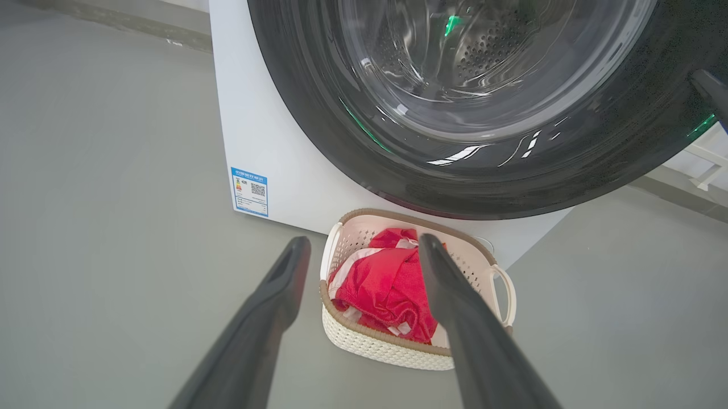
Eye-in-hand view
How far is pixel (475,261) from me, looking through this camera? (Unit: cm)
Looks like 52 cm.

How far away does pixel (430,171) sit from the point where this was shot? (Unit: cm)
It's 42 cm away.

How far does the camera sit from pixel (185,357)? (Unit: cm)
It's about 37 cm away.

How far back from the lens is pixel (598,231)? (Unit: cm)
The depth is 98 cm.

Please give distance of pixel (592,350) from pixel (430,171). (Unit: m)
About 0.60 m apart.

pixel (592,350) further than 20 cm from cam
yep

